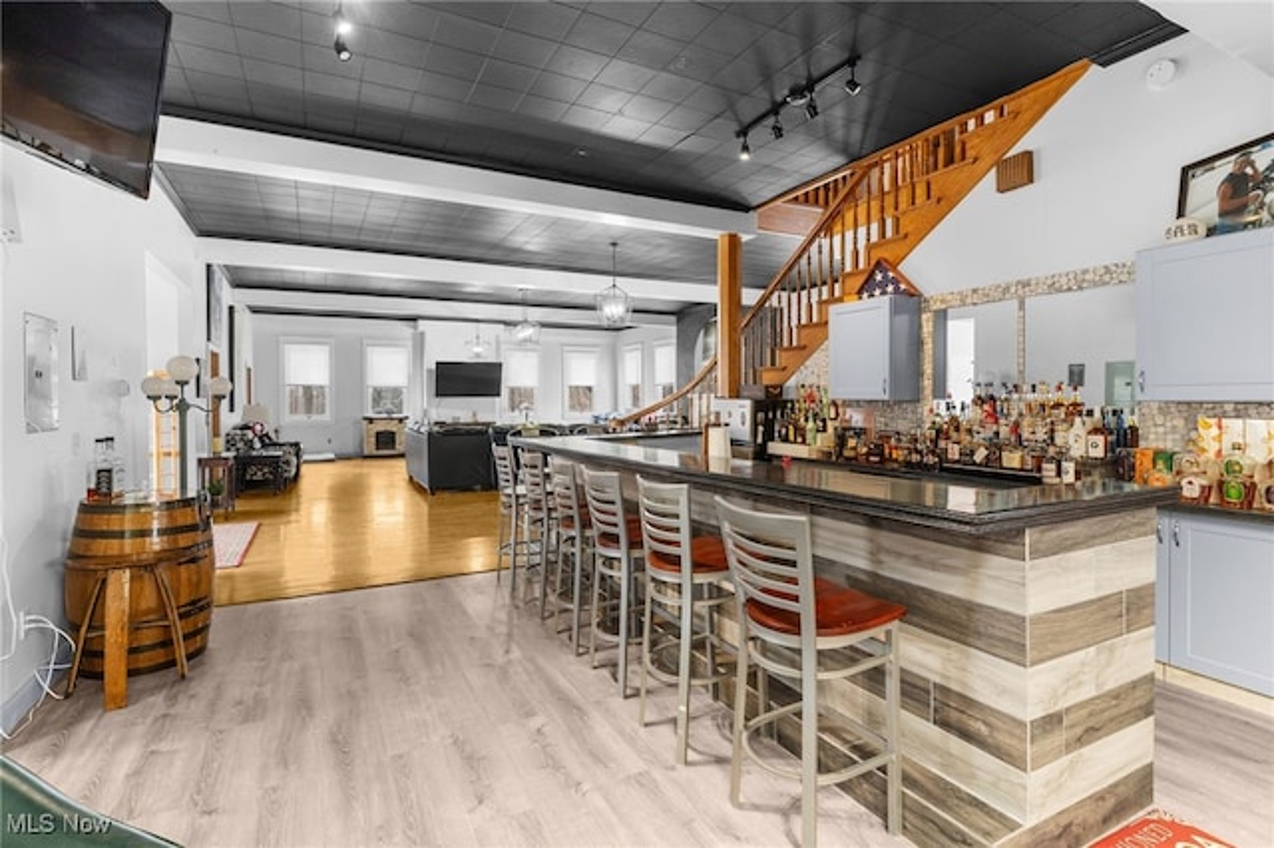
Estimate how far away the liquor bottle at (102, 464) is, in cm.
364.8
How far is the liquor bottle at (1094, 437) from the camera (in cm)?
375.6
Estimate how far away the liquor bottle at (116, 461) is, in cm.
396.7
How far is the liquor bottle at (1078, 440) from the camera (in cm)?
382.4
